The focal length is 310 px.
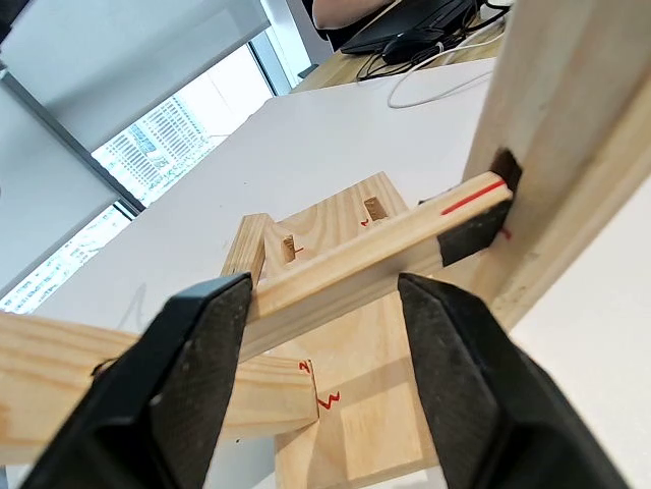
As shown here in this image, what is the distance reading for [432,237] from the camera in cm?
9.6

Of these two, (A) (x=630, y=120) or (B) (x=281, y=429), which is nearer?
(A) (x=630, y=120)

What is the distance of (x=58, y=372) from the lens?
0.09 meters

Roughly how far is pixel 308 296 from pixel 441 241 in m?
0.05

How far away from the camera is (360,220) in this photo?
23.5 centimetres

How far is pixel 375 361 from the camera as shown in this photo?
0.18 meters

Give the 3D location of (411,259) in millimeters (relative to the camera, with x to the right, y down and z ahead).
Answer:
(28, -1, 100)

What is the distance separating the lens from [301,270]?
0.10 metres

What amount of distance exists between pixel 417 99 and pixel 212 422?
0.39 meters

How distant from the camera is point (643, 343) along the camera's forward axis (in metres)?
0.14

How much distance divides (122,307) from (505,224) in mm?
421

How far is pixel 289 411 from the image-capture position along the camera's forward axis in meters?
0.16

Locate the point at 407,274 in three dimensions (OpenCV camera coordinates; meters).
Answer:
(0.024, 0.004, 0.089)

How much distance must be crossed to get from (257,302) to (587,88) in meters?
0.10

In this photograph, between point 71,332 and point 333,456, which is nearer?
point 71,332

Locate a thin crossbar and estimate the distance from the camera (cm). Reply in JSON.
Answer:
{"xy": [377, 261], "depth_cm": 9.7}

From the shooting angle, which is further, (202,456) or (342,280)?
(342,280)

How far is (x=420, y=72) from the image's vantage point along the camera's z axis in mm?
404
